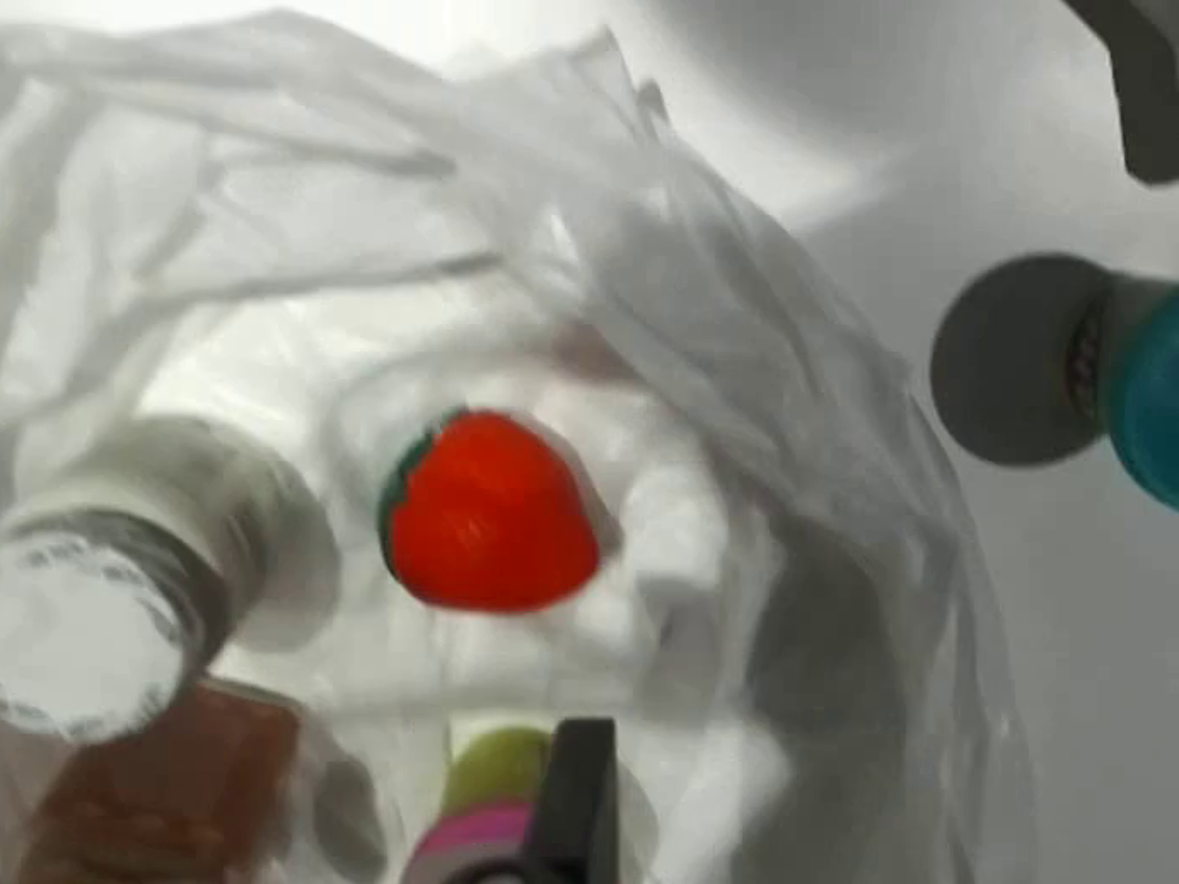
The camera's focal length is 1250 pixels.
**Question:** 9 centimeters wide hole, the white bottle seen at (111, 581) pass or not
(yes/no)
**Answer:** Yes

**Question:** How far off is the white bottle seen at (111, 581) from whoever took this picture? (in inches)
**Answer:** 8.5 inches

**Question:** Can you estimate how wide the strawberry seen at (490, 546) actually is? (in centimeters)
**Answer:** 4.5 centimeters

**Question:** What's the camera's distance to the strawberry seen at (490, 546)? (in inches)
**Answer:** 10.6 inches

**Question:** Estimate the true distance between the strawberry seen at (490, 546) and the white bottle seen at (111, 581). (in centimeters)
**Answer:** 7.7 centimeters

